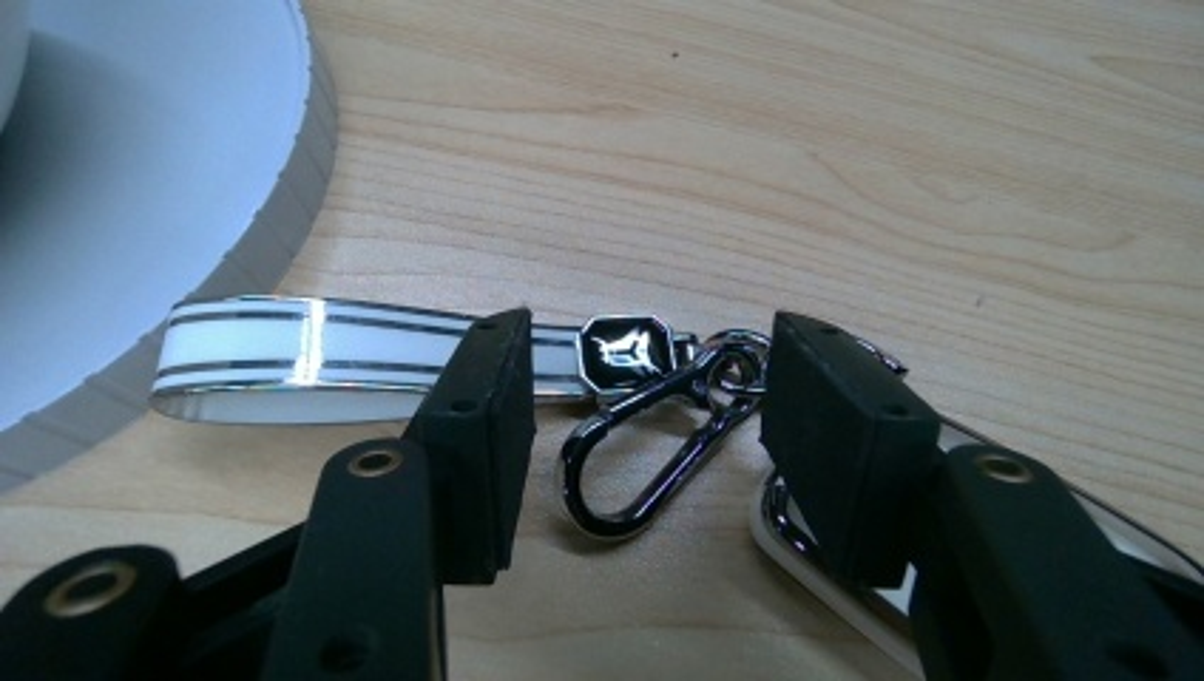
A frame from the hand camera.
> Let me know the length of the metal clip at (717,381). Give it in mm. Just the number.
47
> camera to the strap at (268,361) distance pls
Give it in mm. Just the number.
97
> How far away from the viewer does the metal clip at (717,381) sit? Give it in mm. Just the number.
116
